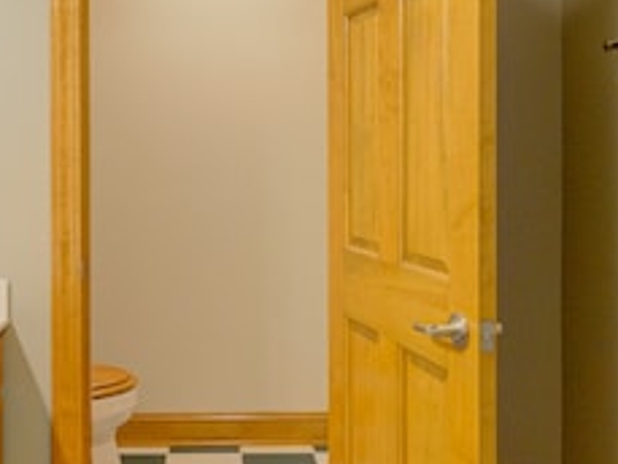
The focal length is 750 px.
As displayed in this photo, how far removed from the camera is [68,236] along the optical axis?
2.06m

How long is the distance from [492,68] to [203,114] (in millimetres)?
1961

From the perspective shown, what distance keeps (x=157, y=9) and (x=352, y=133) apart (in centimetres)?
152

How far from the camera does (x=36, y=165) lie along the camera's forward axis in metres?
2.04

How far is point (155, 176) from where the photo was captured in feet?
10.5

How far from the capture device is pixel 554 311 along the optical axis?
2.25 m

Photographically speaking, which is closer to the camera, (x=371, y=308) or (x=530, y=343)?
(x=371, y=308)

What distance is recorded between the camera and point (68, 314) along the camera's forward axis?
6.83 ft

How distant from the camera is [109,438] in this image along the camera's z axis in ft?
8.66

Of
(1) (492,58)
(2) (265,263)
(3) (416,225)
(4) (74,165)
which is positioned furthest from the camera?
(2) (265,263)

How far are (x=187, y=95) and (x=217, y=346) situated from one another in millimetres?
1089

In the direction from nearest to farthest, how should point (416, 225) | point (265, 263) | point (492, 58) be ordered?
point (492, 58), point (416, 225), point (265, 263)

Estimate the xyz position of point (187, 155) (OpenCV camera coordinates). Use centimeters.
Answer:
(-54, -34, 320)

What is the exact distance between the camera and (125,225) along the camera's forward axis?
126 inches

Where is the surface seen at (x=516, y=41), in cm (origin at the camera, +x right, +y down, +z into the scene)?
(58, -55, 217)

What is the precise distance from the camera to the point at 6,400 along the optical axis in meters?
2.10

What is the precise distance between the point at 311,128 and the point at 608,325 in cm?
158

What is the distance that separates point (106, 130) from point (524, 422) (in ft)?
6.46

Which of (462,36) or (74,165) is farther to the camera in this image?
(74,165)

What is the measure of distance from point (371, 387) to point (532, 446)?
65 centimetres

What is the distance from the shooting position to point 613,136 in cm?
193

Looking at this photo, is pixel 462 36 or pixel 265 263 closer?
pixel 462 36

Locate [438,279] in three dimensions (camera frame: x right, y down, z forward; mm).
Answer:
(254, 86, 1582)
